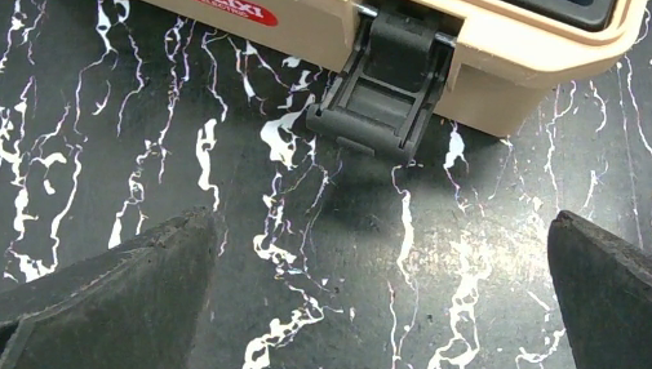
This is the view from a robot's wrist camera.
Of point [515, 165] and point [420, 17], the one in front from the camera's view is point [420, 17].
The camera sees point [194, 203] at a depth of 40.2 cm.
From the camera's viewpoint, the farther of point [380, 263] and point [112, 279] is point [380, 263].
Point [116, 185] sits 41.1 cm from the camera.
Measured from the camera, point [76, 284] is 9.7 cm away.
